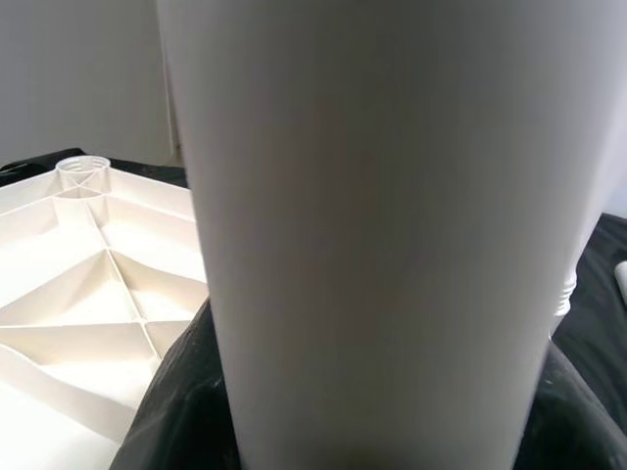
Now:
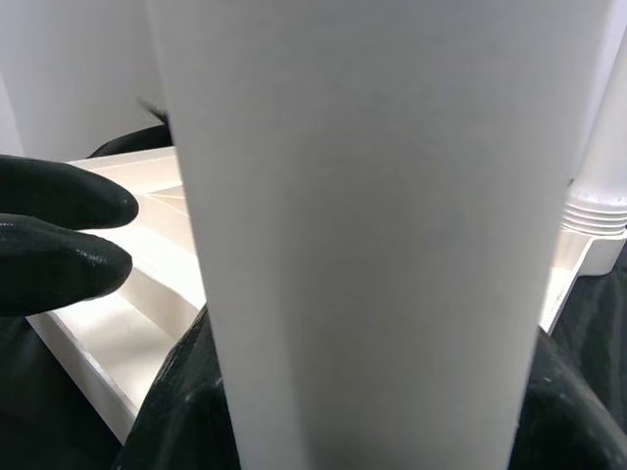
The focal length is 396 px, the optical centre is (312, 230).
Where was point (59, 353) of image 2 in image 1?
out of view
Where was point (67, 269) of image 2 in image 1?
out of view
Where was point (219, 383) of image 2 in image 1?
on the gripper
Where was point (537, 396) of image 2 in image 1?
on the gripper
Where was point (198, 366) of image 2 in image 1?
on the gripper
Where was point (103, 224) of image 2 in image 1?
out of view
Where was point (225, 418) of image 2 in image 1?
on the gripper
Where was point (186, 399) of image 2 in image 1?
on the gripper
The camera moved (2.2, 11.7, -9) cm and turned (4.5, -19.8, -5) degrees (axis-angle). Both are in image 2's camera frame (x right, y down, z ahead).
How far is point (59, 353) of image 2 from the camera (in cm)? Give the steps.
In image 1: out of view, so can't triangulate
Depth by eye ≈ 18.8 cm
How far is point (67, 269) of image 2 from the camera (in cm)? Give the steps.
In image 1: out of view, so can't triangulate
Depth by eye ≈ 10.6 cm
